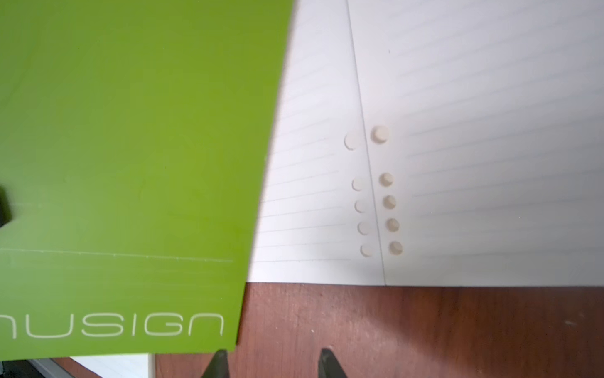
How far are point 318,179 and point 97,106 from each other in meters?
0.108

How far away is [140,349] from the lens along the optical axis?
144 millimetres

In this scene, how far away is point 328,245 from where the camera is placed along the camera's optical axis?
13.6cm

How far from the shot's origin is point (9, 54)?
0.113 m

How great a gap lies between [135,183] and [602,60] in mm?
185

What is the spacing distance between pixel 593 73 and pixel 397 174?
0.065 metres

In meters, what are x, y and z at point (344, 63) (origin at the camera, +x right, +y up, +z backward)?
(0.019, 0.053, -0.133)

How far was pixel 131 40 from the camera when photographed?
127 millimetres

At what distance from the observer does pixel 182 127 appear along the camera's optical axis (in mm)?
136

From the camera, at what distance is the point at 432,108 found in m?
0.119

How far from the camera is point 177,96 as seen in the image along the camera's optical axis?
13.4 centimetres

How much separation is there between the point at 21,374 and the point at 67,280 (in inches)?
11.11

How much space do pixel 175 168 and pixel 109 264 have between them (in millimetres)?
57

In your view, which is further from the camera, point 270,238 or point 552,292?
point 270,238

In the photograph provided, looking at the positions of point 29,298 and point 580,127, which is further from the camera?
point 29,298

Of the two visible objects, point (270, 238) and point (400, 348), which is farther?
point (270, 238)

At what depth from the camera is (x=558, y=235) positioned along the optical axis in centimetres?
10.4

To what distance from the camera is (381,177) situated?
0.127 m

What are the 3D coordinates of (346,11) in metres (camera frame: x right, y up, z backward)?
(0.019, 0.074, -0.133)

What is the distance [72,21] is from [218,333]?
0.160 meters

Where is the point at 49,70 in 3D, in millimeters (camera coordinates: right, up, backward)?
(-112, 49, -118)
